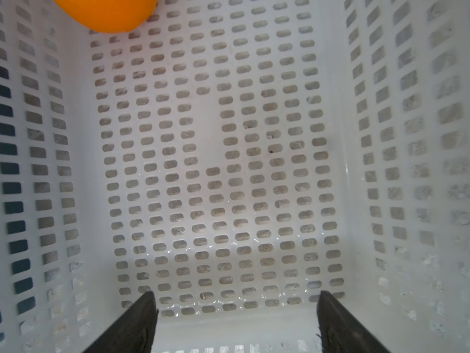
To get the white basket @ (239, 157) onto the bare round orange @ (108, 16), is the required image direction down or up? Return JSON. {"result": "up"}
Along the horizontal axis of the image, is the white basket @ (239, 157) left or right of the bare round orange @ (108, 16)? Return JSON. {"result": "right"}
Along the gripper's pointing axis, does a displacement of 50 millimetres bring the fingertips beyond the plane level with the white basket @ (239, 157)? Return JSON. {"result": false}
